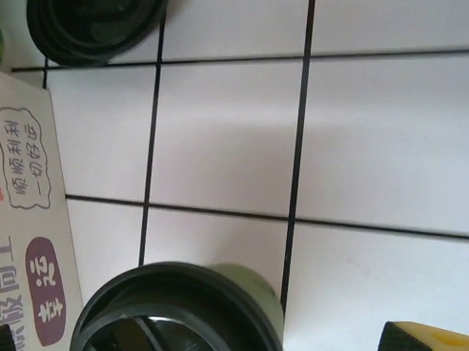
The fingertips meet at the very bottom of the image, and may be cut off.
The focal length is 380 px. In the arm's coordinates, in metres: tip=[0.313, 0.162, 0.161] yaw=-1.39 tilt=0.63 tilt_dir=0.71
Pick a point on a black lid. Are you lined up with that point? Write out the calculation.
Black lid: pixel (174, 349)
Going straight down, the gripper lands at: (232, 313)
Gap right in the image ≈ -0.020 m
Gap up in the image ≈ -0.013 m
Image right, in the arm's axes = (cos(yaw), sin(yaw)) = (cos(-1.39), sin(-1.39)) = (0.180, -0.984)
Image up, in the arm's axes = (-sin(yaw), cos(yaw)) = (0.984, 0.180)
Move = gap right × image right + gap up × image up = -0.020 × (0.180, -0.984) + (-0.013) × (0.984, 0.180) = (-0.016, 0.017) m
New position = tip + move = (0.313, 0.162) + (-0.016, 0.017) = (0.297, 0.179) m
Length of the move = √((-0.016)² + 0.017²) = 0.023 m
Lined up (within 0.02 m)? 0.023 ≥ 0.02, so no
